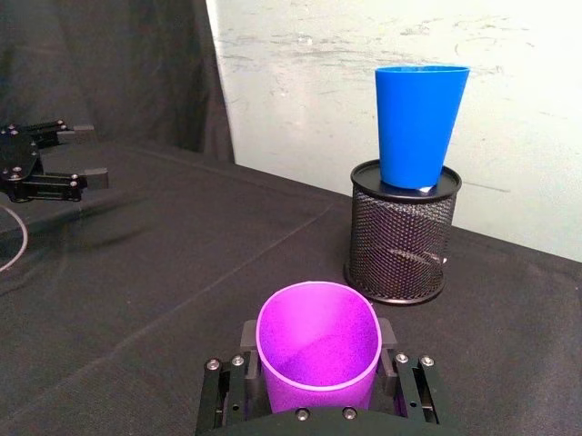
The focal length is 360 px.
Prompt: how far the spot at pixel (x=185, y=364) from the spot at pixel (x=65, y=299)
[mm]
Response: 146

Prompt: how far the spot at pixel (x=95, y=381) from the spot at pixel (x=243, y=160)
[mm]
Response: 886

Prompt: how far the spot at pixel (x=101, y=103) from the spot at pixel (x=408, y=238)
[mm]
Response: 785

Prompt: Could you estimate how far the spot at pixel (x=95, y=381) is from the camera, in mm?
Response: 237

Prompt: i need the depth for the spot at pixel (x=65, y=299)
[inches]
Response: 12.4

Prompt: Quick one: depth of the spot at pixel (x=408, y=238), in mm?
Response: 266

